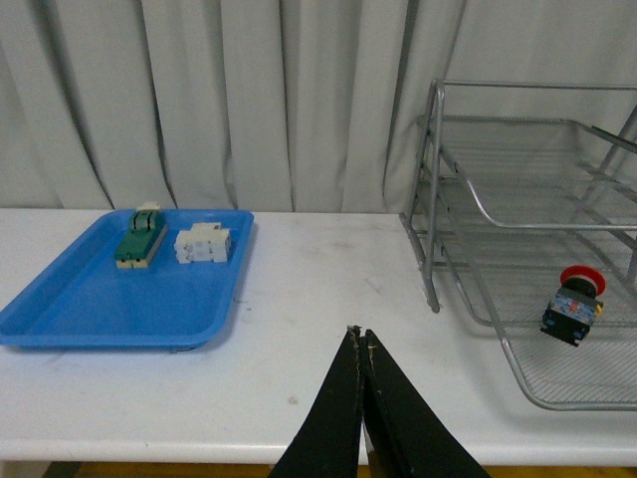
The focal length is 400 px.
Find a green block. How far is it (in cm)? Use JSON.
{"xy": [138, 240], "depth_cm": 60.9}
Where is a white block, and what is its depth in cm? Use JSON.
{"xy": [203, 244], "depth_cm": 59.7}
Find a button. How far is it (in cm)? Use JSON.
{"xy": [573, 306], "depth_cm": 34.2}
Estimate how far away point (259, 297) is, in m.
0.541
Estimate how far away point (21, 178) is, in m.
0.726
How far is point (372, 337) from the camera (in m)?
0.093
